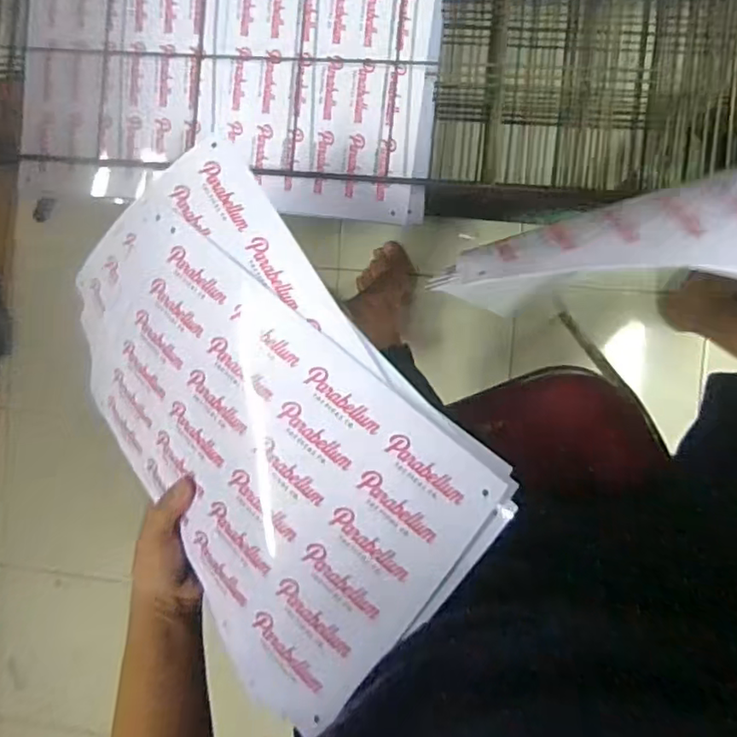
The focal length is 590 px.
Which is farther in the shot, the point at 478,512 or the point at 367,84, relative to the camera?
the point at 367,84

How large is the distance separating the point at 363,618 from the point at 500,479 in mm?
133

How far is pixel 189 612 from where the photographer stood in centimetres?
51.4

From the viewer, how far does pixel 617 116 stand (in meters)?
0.83

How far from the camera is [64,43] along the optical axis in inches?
22.27

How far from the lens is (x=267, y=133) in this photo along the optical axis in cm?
56.7

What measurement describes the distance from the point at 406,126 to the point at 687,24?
0.46 meters

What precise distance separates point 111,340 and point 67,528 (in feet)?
2.84

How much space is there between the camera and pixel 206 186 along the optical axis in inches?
17.60

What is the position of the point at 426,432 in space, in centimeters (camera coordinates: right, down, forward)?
(4.1, 4.0, 43.5)

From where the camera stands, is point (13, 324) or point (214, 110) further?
point (13, 324)

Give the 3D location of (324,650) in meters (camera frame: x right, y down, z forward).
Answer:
(-0.031, 0.187, 0.446)

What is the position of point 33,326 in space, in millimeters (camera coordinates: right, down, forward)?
(-627, -89, 1098)

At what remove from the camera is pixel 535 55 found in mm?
867

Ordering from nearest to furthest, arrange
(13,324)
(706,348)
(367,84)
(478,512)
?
(478,512)
(367,84)
(706,348)
(13,324)

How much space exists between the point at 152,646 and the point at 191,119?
1.538 feet

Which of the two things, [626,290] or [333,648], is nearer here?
[333,648]

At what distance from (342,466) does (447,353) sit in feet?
1.81

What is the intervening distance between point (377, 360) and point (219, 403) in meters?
0.12

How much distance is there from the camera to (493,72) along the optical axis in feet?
2.83

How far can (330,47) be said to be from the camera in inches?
21.29

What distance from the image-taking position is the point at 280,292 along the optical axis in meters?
0.44

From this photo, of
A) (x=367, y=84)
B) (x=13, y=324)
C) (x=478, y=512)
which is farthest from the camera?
(x=13, y=324)
